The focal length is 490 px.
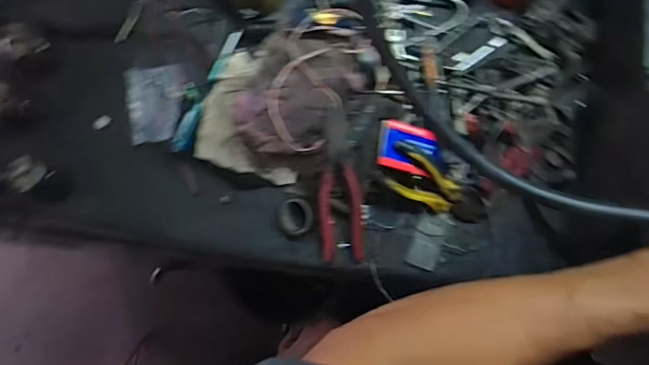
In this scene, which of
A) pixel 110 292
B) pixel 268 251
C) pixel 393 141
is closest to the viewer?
pixel 393 141

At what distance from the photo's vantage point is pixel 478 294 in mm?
350

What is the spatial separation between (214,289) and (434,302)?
121.5 cm

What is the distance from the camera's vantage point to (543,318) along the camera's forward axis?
1.129ft

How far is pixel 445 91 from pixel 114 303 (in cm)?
116.3

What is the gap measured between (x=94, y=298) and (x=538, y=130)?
123.3 centimetres

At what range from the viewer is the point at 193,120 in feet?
2.057

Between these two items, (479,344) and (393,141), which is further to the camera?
(393,141)

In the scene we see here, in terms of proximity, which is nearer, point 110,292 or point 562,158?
point 562,158

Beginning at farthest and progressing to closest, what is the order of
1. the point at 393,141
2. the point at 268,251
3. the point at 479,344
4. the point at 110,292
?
1. the point at 110,292
2. the point at 268,251
3. the point at 393,141
4. the point at 479,344

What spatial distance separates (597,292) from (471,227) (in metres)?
0.303

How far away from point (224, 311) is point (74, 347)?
0.408 meters

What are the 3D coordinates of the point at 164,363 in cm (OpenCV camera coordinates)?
(-46.4, 52.4, 143.5)

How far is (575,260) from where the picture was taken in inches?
23.92

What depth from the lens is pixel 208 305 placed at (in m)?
1.465

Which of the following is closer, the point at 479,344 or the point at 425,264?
the point at 479,344

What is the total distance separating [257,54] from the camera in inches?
26.16

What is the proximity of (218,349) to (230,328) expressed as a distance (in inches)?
2.77

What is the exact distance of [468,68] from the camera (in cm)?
64.6

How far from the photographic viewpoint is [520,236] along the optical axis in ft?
2.077

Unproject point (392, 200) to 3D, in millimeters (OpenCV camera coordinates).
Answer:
(92, 24, 657)

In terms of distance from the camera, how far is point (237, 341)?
1.462m

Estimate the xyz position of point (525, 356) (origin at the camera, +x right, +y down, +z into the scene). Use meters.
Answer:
(0.140, 0.121, 0.345)
